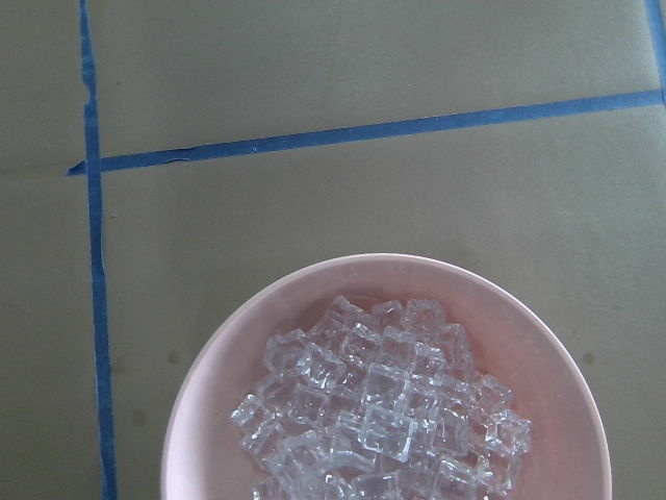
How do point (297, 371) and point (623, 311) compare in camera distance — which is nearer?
point (297, 371)

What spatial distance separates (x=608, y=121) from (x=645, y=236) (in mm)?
84

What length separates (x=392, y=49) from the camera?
1.127ft

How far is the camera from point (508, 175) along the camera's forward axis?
1.089 feet

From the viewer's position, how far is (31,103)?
1.134 ft

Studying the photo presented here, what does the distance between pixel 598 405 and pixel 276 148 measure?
0.906ft

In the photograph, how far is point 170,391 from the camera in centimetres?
32.2

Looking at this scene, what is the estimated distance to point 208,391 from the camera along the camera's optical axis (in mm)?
245

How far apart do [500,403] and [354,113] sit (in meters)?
0.211

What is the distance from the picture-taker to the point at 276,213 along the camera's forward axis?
333 mm

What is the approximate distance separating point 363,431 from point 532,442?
0.095 m

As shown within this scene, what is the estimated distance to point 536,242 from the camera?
0.327 metres

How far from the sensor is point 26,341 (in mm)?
327

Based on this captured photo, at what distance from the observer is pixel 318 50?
0.345m

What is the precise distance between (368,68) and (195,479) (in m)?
0.281

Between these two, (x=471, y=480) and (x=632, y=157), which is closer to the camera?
(x=471, y=480)

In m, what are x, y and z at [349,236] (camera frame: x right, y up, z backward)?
(0.010, 0.008, -0.330)

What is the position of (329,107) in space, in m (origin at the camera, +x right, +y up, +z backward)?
(-0.003, 0.099, -0.340)

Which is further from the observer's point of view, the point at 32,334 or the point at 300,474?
the point at 32,334

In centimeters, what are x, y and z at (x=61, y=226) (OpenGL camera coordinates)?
(-19.0, 1.5, -33.5)

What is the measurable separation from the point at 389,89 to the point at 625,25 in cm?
17.5
